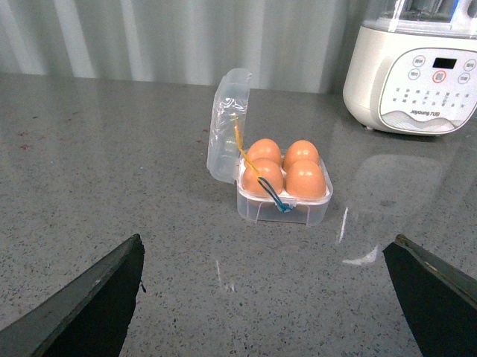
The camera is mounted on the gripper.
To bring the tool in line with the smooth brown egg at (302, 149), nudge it right.
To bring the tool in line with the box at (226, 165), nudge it left.
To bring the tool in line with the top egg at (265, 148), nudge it right.
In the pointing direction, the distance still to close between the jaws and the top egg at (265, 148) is 22.9 cm.
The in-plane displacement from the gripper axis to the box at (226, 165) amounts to 2.0 cm to the left and 6.6 cm down.
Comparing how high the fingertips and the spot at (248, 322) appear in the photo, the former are higher.
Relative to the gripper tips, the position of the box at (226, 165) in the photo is higher.
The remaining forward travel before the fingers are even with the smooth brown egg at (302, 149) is 22.9 cm.
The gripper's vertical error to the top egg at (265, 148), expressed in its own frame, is 6.3 cm down.
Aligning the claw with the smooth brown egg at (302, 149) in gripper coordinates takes 6.3 cm to the right and 6.4 cm down.
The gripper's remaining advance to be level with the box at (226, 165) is 19.2 cm.
